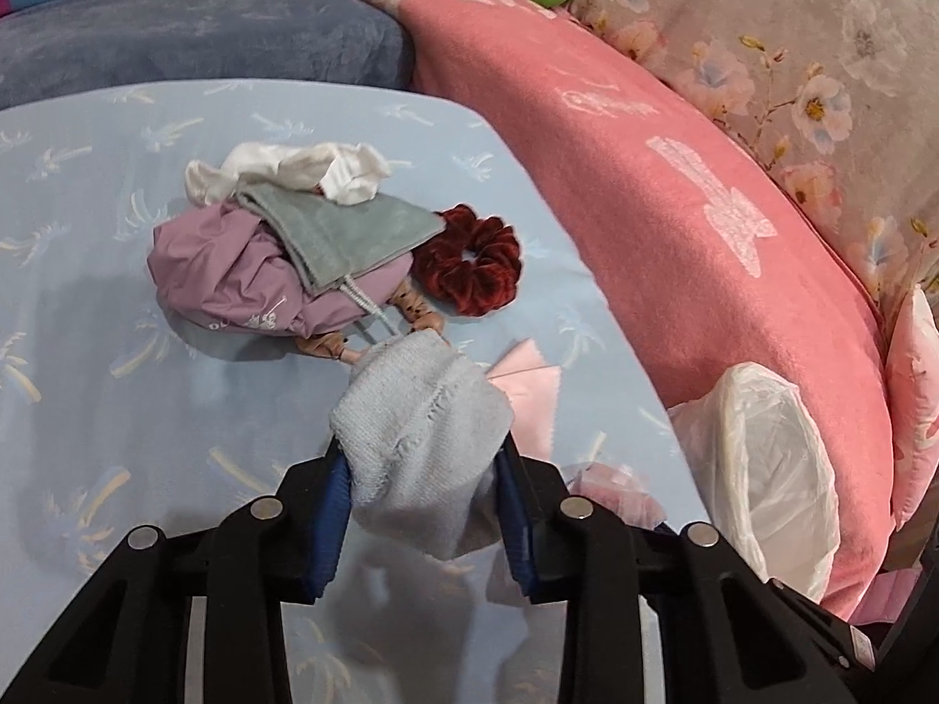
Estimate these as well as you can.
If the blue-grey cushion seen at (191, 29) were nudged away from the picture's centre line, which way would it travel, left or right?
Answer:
left
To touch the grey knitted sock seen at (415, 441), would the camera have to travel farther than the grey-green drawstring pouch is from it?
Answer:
no
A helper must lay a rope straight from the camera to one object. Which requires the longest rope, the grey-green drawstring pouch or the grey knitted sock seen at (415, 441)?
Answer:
the grey-green drawstring pouch
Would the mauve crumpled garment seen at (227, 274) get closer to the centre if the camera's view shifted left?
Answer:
yes
